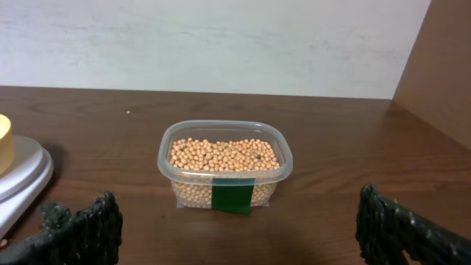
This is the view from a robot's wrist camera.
1. What's the approach-axis offset to the green label at 232,195 from the fingertips?
Options: 29.3 cm | 14.3 cm | 10.0 cm | 20.5 cm
14.3 cm
